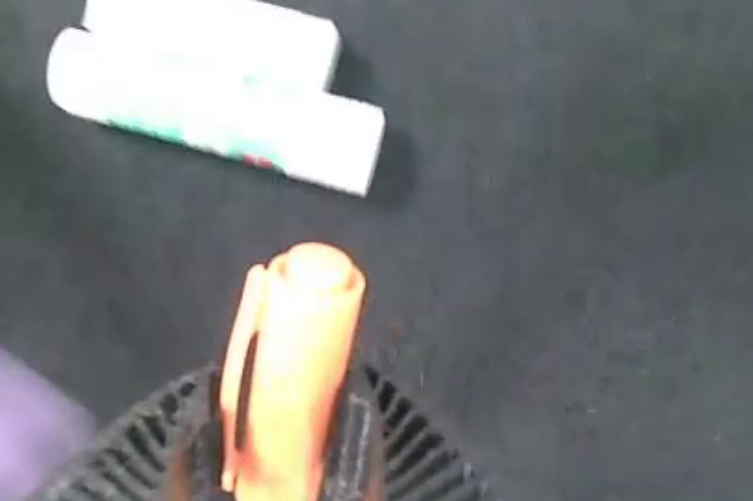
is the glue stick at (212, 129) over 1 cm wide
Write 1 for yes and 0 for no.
1
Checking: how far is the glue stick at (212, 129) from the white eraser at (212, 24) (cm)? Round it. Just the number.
3
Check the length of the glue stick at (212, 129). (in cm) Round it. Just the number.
9
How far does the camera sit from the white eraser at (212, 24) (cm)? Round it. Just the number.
22
